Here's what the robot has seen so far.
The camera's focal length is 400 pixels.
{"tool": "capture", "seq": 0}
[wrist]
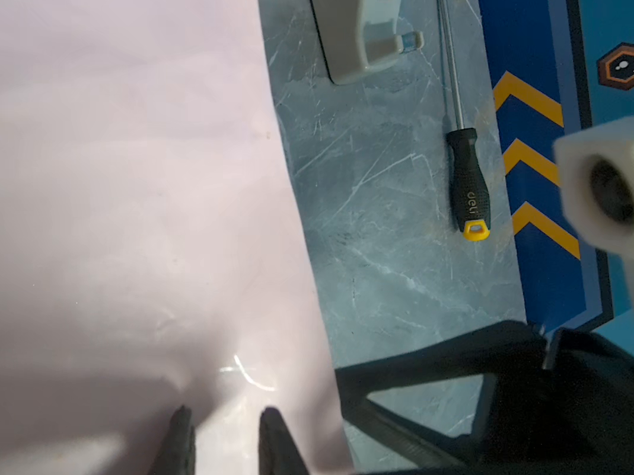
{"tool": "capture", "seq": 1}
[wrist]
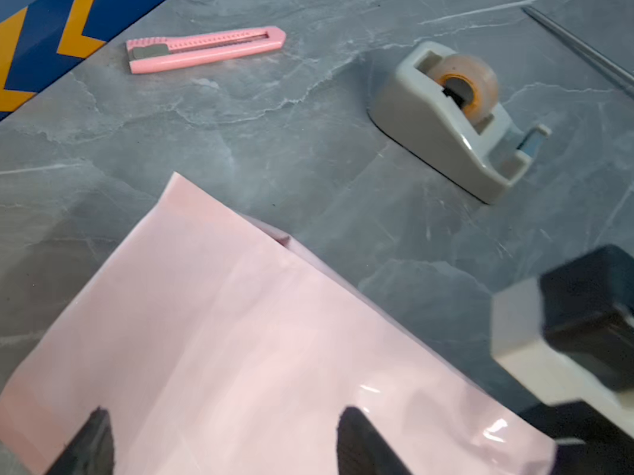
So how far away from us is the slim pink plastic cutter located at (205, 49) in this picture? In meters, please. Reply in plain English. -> The slim pink plastic cutter located at (205, 49) has a depth from the camera of 0.327m.
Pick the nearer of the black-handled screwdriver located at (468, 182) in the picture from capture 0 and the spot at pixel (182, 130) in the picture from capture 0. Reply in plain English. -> Of the black-handled screwdriver located at (468, 182) in the picture from capture 0 and the spot at pixel (182, 130) in the picture from capture 0, the one in front from the camera's view is the spot at pixel (182, 130) in the picture from capture 0.
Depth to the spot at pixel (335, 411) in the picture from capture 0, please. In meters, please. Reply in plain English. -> The camera sees the spot at pixel (335, 411) in the picture from capture 0 at a depth of 0.135m.
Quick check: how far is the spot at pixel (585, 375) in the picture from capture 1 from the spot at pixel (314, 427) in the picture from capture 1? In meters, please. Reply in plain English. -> The distance separating the spot at pixel (585, 375) in the picture from capture 1 and the spot at pixel (314, 427) in the picture from capture 1 is roughly 0.097m.
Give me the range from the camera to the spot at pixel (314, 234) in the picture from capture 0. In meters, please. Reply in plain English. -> The camera depth at the spot at pixel (314, 234) in the picture from capture 0 is 0.256m.
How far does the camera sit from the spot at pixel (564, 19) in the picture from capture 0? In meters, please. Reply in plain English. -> The camera depth at the spot at pixel (564, 19) in the picture from capture 0 is 0.515m.
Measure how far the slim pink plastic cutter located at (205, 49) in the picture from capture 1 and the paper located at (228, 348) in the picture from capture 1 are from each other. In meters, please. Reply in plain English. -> The Euclidean distance from the slim pink plastic cutter located at (205, 49) in the picture from capture 1 to the paper located at (228, 348) in the picture from capture 1 measures 0.255m.
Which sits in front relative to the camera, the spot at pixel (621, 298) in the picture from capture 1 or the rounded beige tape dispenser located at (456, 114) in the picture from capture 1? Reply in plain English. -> Of the spot at pixel (621, 298) in the picture from capture 1 and the rounded beige tape dispenser located at (456, 114) in the picture from capture 1, nearest the camera position is the spot at pixel (621, 298) in the picture from capture 1.
